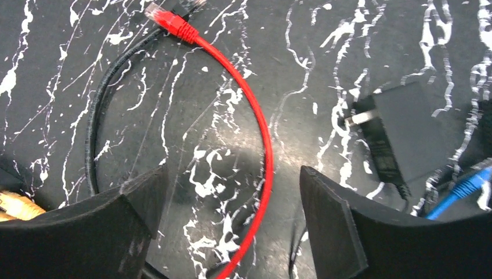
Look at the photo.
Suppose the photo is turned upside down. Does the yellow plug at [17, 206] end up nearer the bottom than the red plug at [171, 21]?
no

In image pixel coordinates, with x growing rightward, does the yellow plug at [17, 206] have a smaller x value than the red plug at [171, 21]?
yes

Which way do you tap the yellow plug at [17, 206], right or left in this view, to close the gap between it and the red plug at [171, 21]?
right

